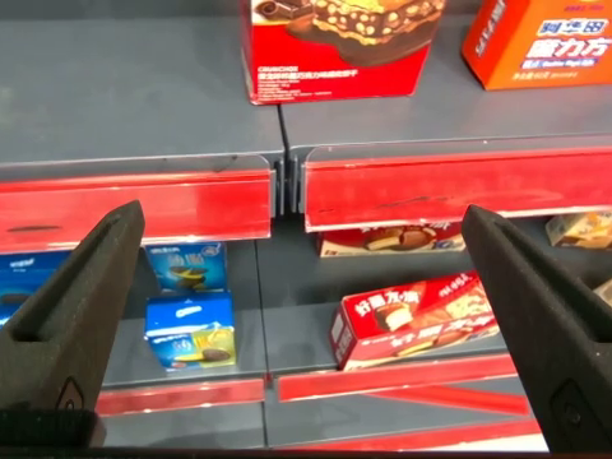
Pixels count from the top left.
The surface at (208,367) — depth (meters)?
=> 0.569
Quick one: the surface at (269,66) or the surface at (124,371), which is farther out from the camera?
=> surface at (124,371)
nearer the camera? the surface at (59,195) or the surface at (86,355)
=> surface at (86,355)
